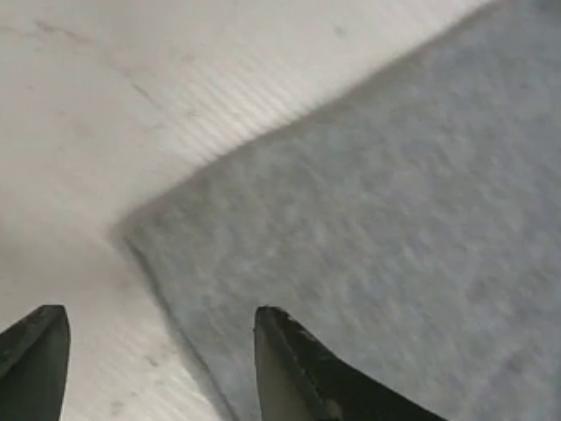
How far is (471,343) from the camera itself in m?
0.233

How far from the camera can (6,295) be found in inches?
6.89

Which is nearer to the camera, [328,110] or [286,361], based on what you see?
[286,361]

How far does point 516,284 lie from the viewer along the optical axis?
237mm

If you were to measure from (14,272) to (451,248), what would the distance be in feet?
0.445

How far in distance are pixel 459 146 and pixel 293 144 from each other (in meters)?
0.056

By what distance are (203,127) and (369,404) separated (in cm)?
11.7

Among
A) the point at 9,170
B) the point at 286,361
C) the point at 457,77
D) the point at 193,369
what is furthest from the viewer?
the point at 457,77

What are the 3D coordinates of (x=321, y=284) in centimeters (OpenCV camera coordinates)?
(1.2, 2.3, 21.0)

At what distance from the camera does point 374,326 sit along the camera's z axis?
0.717 feet

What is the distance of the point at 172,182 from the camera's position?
18.9 cm

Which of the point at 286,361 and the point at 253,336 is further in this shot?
the point at 253,336

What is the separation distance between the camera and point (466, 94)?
221mm

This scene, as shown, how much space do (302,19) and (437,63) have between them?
4.5 cm

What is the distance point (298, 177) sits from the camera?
8.00 inches

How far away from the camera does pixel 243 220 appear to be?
19.8 cm

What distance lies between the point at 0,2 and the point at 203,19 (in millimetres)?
54

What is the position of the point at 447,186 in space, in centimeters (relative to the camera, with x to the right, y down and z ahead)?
(5.2, -0.7, 22.2)

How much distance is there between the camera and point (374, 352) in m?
0.220

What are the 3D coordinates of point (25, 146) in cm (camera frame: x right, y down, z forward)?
(-6.8, -1.7, 17.3)

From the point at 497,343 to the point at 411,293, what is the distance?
0.039m

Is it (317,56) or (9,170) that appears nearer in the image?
(9,170)

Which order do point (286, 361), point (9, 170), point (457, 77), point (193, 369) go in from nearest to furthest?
point (286, 361), point (9, 170), point (193, 369), point (457, 77)
